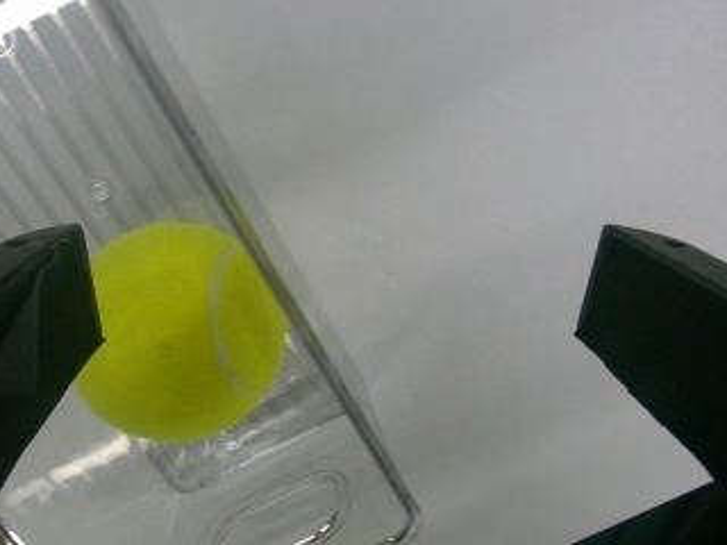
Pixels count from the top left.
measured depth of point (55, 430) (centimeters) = 19
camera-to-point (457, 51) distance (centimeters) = 18
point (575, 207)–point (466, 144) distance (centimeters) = 5
